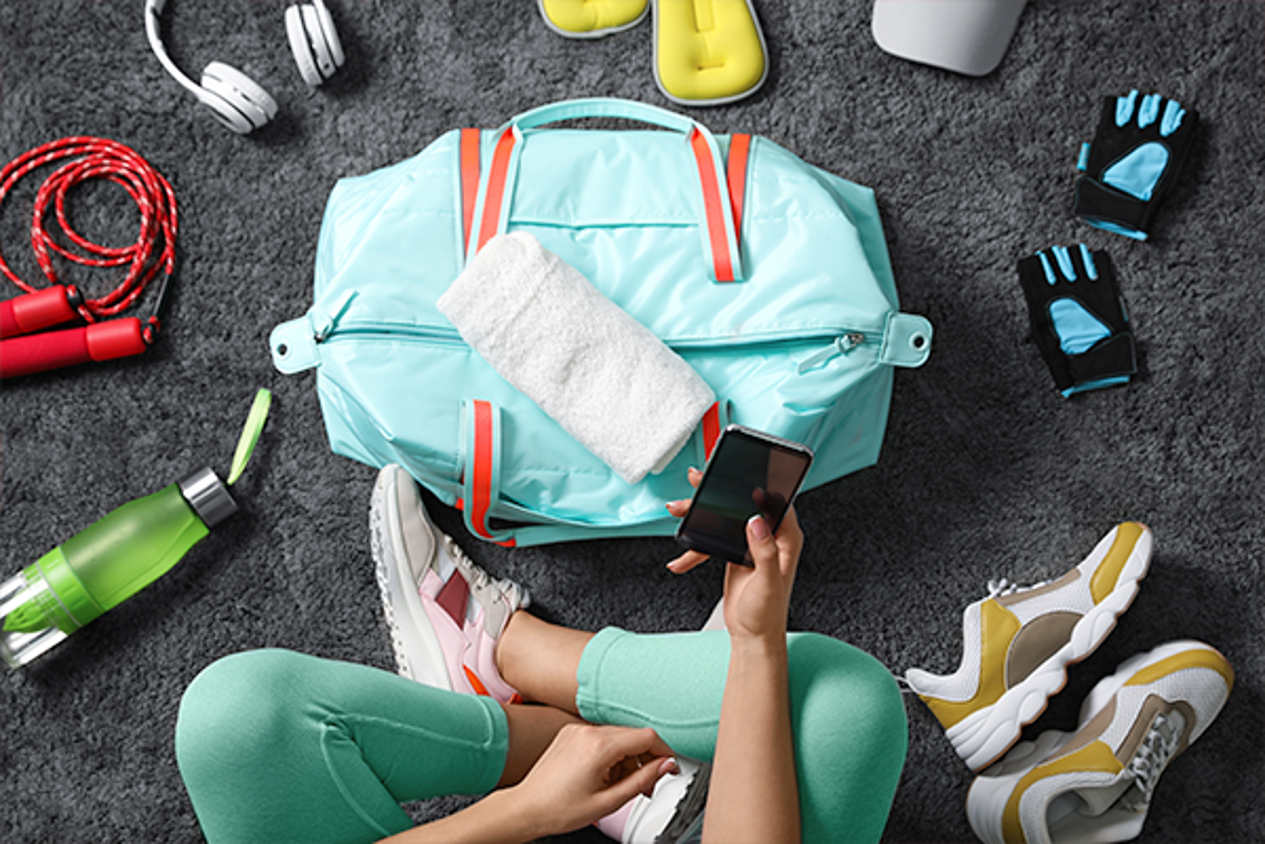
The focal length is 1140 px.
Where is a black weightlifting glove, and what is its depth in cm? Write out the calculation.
Position in the image: (1133, 163)
Endpoints: (1101, 226), (1162, 98)
Size in pixels = √((1162 - 1101)² + (226 - 98)²) = 142 px
True size ≈ 14.0 cm
Depth = focal length × true size / size in pixels = 1140 × 14.0 / 142 = 112.4 cm
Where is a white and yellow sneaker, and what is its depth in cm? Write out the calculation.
Position in the image: (1032, 646)
Endpoints: (945, 731), (1147, 530)
Size in pixels = √((1147 - 945)² + (731 - 530)²) = 285 px
True size ≈ 27.1 cm
Depth = focal length × true size / size in pixels = 1140 × 27.1 / 285 = 108.4 cm
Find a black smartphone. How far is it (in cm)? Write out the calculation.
Position in the image: (743, 490)
Endpoints: (694, 549), (785, 439)
Size in pixels = √((785 - 694)² + (549 - 439)²) = 143 px
True size ≈ 10.5 cm
Depth = focal length × true size / size in pixels = 1140 × 10.5 / 143 = 83.7 cm
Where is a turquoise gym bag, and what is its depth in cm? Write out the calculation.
Position in the image: (656, 258)
Endpoints: (270, 340), (890, 290)
Size in pixels = √((890 - 270)² + (340 - 290)²) = 622 px
True size ≈ 53.0 cm
Depth = focal length × true size / size in pixels = 1140 × 53.0 / 622 = 97.1 cm
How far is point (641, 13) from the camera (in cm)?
113.6
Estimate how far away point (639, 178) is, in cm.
97.9
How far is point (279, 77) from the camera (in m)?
1.157
